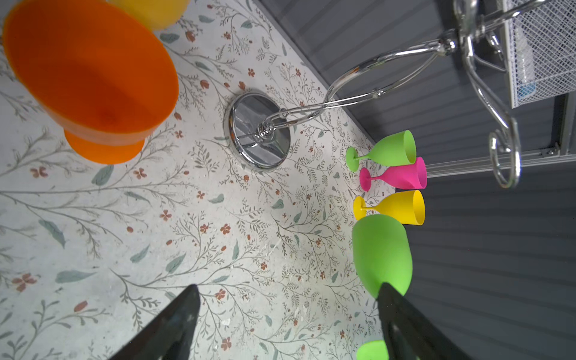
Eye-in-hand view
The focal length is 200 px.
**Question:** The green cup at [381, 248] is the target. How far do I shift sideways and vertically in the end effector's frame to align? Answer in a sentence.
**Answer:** Aligning the claw with the green cup at [381, 248] in the gripper's own frame takes 128 millimetres to the right and 112 millimetres down.

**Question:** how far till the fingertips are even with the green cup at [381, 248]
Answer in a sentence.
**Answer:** Measured along the approach axis, the fingertips are short of the green cup at [381, 248] by 144 millimetres.

